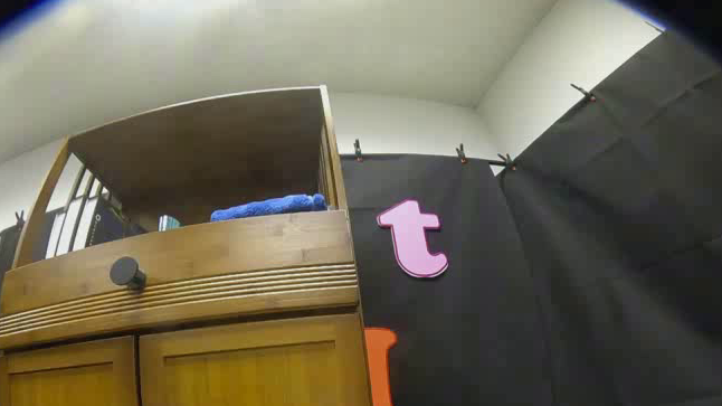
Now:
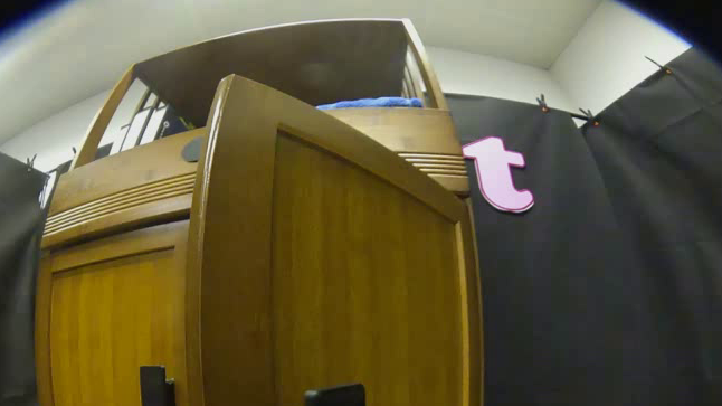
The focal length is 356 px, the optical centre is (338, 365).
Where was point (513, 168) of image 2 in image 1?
[428, 231]
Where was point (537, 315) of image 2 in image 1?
[452, 373]
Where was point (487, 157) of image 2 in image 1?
[403, 222]
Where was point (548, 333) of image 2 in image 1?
[464, 388]
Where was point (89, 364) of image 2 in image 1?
out of view
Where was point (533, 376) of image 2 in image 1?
out of view
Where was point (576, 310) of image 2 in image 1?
[491, 363]
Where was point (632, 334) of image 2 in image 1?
[549, 378]
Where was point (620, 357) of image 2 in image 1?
[539, 401]
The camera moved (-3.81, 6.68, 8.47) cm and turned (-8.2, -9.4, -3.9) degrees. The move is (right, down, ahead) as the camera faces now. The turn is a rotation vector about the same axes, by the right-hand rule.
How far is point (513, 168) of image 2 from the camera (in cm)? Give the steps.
Same point in image 1: (428, 231)
Lens distortion: too large to triangulate
Depth by eye ≈ 82.9 cm
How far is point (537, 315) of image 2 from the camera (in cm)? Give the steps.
Same point in image 1: (452, 373)
Lens distortion: too large to triangulate
Depth by eye ≈ 85.7 cm
